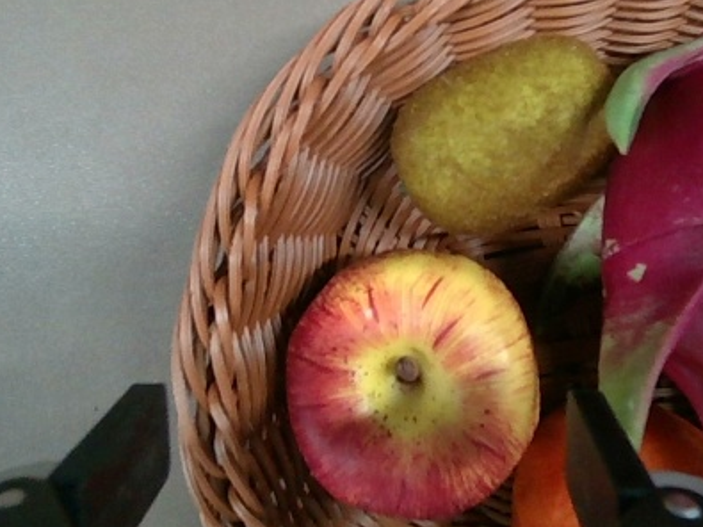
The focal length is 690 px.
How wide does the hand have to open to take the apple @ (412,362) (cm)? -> Close to 6.5 cm.
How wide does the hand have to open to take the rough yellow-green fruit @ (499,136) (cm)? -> Close to 6.3 cm.
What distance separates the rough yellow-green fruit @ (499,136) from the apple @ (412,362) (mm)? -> Approximately 62 mm.
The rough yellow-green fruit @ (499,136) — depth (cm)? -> It's about 18.0 cm away.
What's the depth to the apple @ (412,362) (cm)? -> Approximately 17.5 cm.
